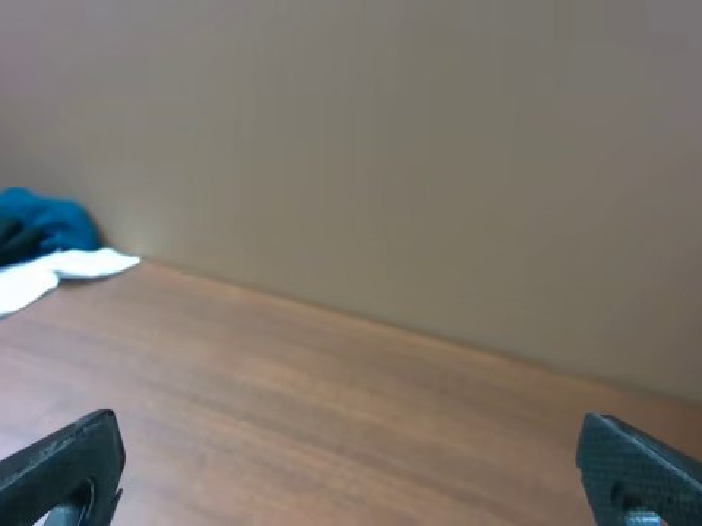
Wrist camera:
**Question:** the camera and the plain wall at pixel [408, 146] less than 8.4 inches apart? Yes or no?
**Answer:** No.

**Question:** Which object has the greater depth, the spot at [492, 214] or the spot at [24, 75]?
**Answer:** The spot at [24, 75].

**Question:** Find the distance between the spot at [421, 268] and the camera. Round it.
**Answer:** 23 inches.

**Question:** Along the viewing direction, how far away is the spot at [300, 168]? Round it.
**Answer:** 23 inches.

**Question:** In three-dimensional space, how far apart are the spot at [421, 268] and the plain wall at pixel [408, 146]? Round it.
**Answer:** 6 inches.

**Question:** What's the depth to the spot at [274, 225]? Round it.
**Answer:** 25 inches.

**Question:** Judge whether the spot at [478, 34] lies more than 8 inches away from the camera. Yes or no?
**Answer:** Yes.

